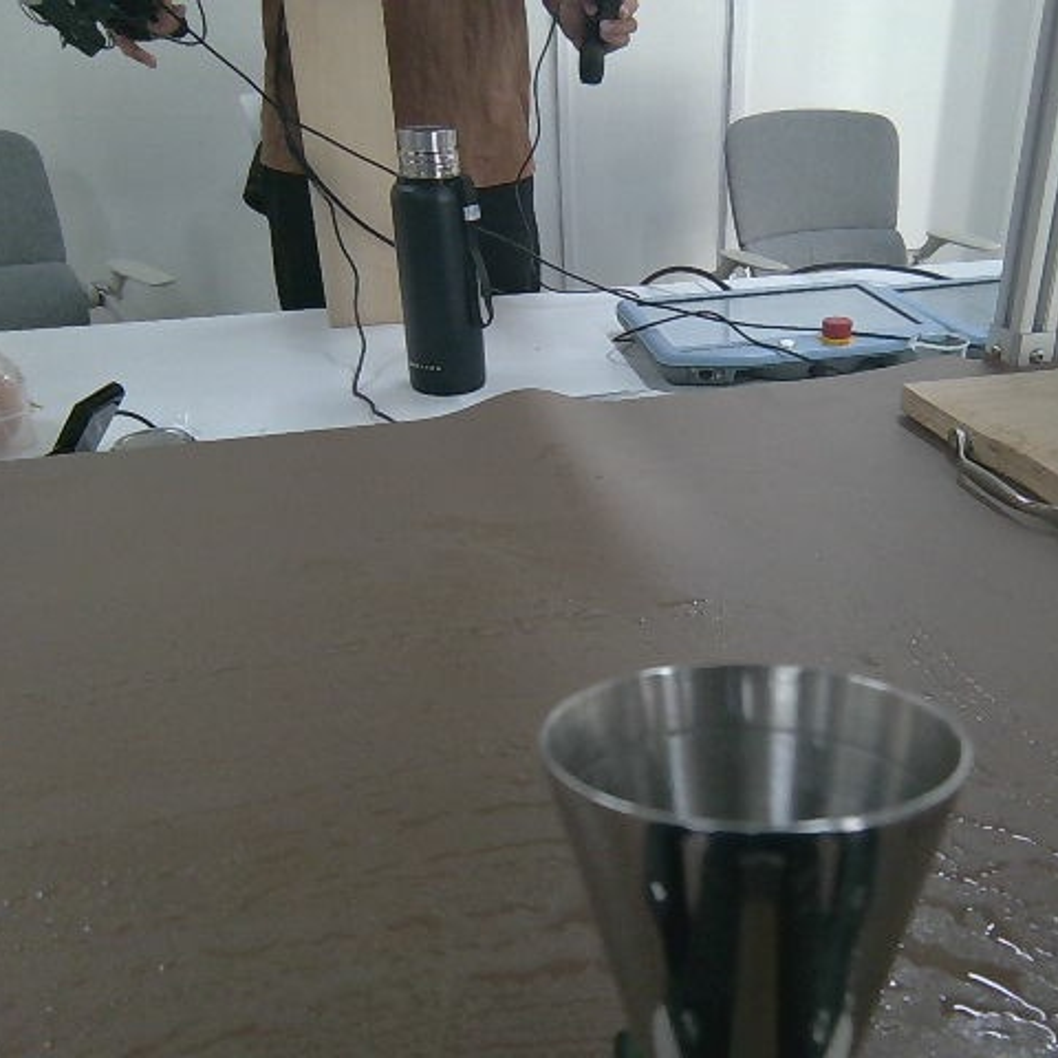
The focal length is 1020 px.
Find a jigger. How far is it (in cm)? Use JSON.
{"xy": [748, 942], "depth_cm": 14.7}
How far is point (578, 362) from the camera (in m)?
1.031
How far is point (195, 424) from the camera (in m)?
0.870
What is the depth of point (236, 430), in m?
0.860
